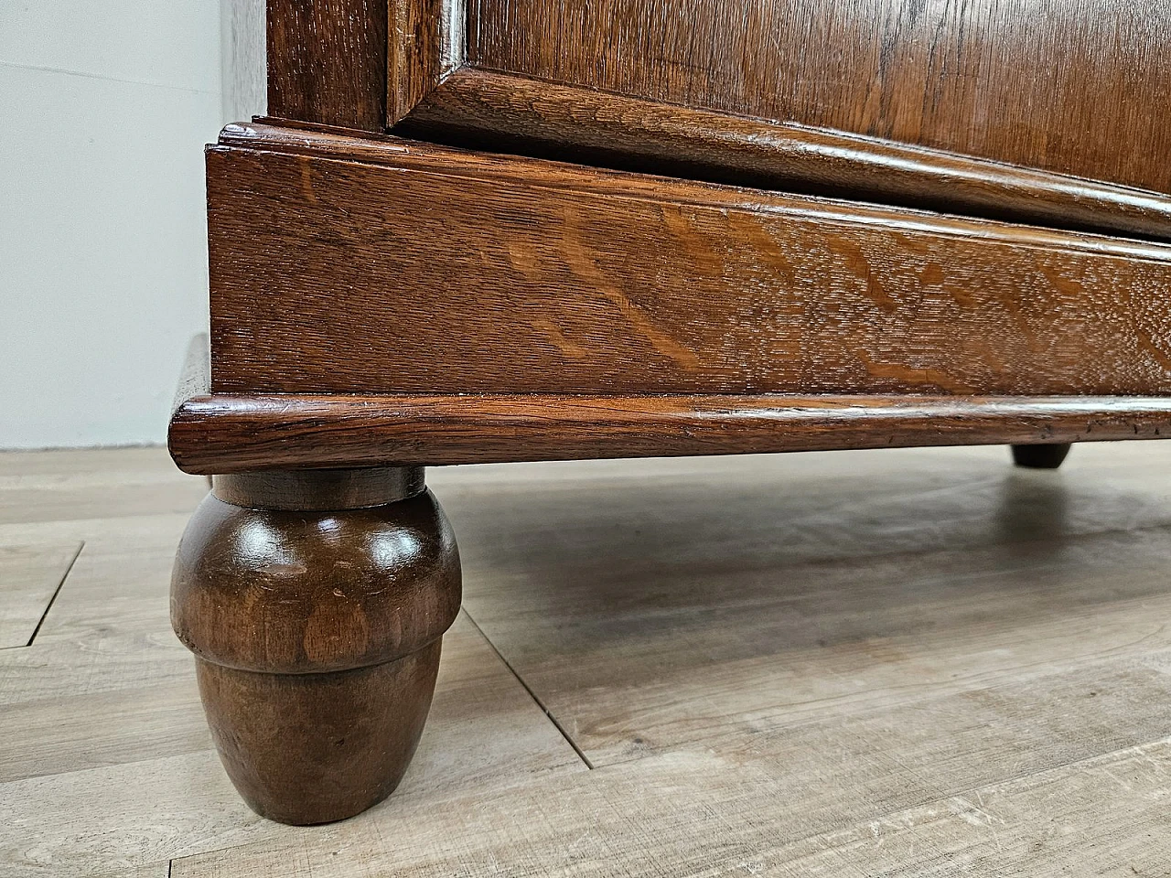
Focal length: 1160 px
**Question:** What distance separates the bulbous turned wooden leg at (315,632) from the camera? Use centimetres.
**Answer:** Around 37.3 centimetres.

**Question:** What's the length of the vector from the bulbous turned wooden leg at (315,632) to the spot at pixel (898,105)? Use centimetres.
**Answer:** roughly 29.3 centimetres

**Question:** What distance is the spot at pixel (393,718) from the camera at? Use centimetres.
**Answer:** 40.1 centimetres from the camera.

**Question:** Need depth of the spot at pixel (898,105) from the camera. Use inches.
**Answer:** 17.6 inches from the camera.

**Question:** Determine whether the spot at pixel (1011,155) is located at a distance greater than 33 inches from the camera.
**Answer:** No

